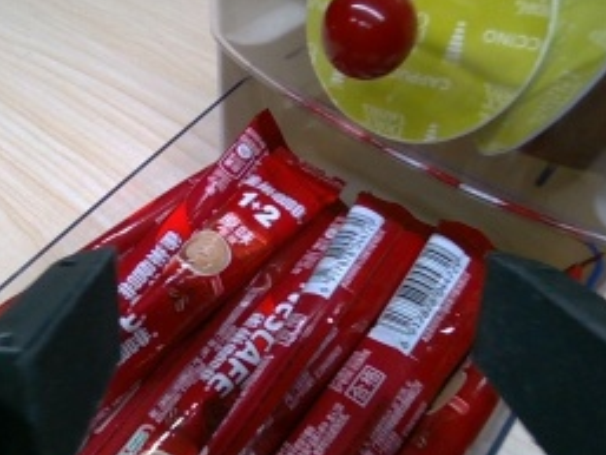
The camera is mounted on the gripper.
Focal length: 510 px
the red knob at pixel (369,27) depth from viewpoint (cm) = 9.3
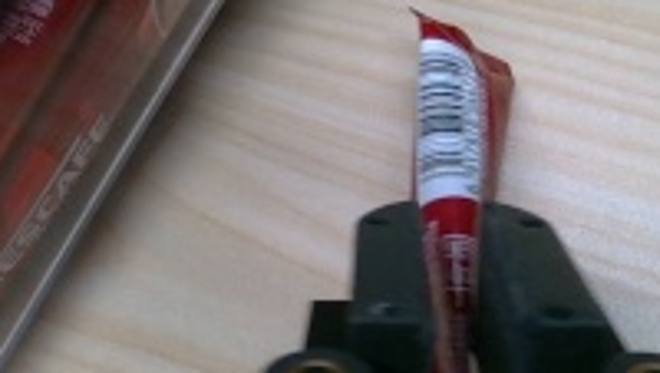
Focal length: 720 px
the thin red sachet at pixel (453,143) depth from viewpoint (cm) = 10.9
